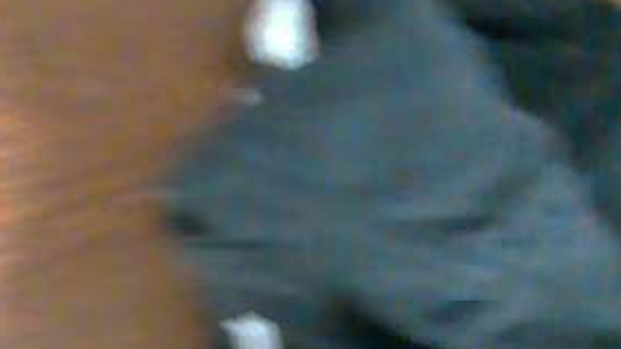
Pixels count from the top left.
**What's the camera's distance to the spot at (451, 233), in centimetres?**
approximately 20.4 cm

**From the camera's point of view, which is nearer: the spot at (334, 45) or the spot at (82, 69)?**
the spot at (334, 45)

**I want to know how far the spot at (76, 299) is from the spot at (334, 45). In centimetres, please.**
approximately 13.0 cm

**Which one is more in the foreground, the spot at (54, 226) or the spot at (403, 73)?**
the spot at (403, 73)

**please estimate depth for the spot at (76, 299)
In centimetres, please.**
approximately 24.7 cm

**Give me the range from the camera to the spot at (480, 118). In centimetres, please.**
approximately 20.4 cm

